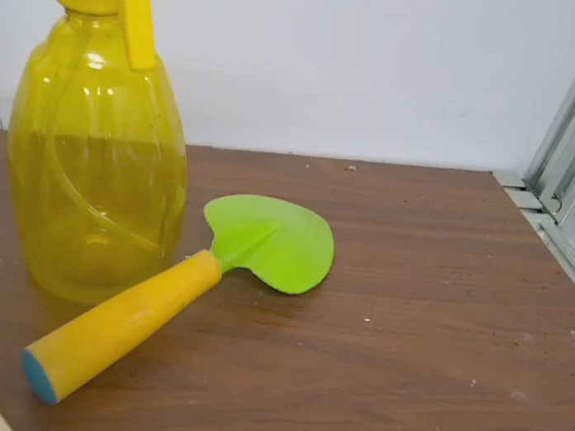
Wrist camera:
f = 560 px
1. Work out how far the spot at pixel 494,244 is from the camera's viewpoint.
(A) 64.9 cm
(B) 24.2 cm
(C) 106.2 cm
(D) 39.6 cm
D
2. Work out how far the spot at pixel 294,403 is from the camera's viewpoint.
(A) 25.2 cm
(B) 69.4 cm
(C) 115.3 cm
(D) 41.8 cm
A
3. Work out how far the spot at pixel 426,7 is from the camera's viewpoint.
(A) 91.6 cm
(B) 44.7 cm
B
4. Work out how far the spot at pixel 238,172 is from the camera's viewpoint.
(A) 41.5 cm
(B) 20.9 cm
A
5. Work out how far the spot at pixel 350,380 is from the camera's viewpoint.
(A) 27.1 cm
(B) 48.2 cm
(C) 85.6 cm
A
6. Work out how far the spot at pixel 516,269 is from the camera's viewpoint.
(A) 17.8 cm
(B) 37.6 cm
B
